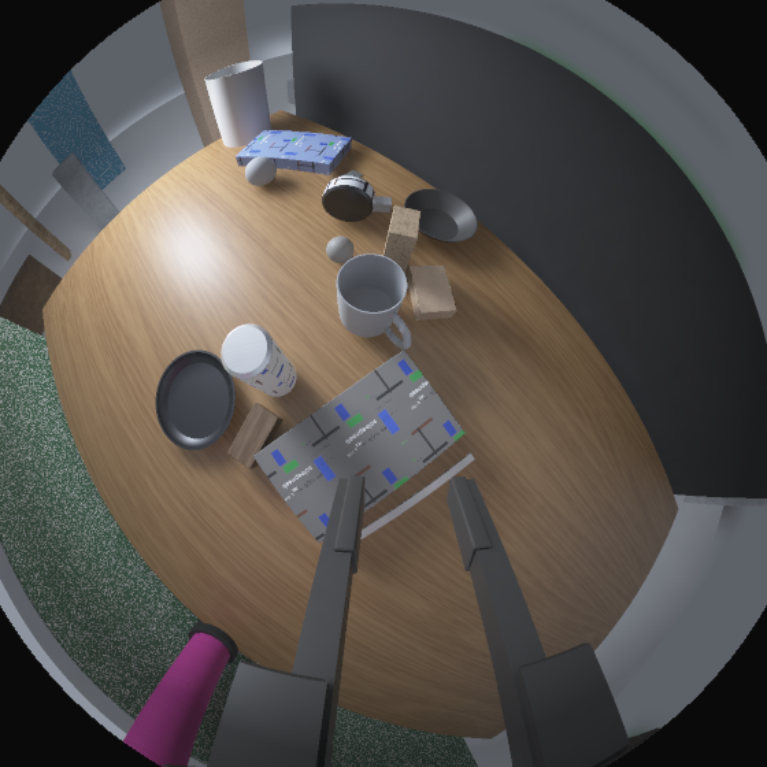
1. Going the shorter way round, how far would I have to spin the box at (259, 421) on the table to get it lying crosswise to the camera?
61 deg
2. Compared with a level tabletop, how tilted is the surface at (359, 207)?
90 deg
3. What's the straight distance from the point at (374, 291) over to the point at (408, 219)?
5 inches
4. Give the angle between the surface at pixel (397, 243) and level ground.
90 deg
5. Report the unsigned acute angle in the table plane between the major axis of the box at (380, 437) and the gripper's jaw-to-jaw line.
38 deg
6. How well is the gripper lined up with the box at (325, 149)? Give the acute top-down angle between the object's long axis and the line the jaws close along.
15 deg
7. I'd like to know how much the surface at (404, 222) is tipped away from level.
0 deg
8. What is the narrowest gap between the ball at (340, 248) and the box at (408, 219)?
2 inches
